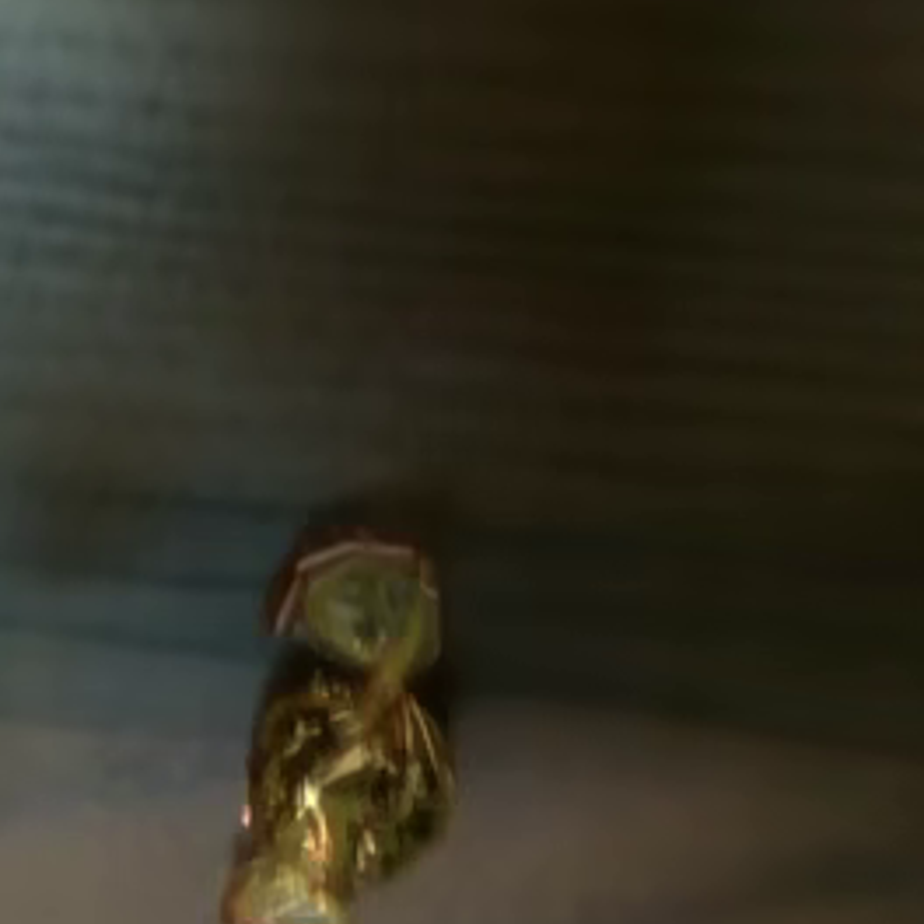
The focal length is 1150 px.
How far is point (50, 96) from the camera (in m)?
0.10
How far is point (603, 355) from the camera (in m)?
0.11
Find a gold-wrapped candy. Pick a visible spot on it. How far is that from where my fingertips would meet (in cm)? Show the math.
Where the fingertips would meet: pixel (417, 846), depth ≈ 9.9 cm
Gold-wrapped candy: pixel (344, 810), depth ≈ 11.9 cm
Forward = object depth - fingertip depth = 11.9 - 9.9 = 2.0 cm
Right of the fingertips ≈ -0.7 cm
Down from the fingertips ≈ 0.2 cm
Straight-line distance = √(forward² + right² + down²) = √(2.0² + (-0.7)² + 0.2²) = 2.1 cm
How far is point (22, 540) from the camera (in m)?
0.12
